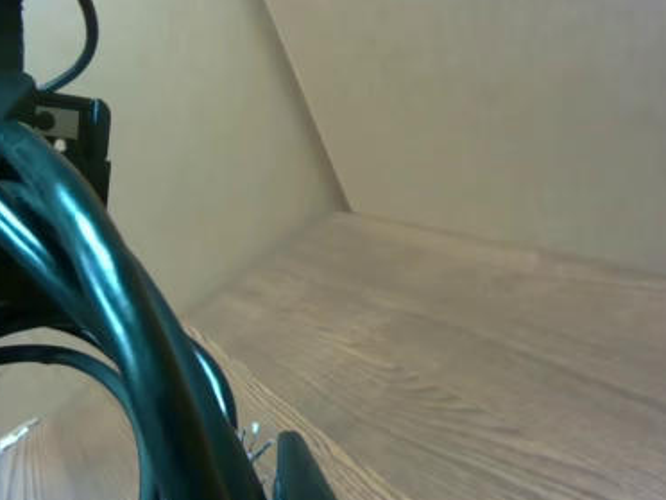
lens-to-point <570, 241> distance (centimetres) = 75.1
which farther point <117, 185> or point <480, 375> = point <117, 185>
depth to point <72, 34> (centimetres) = 87.3
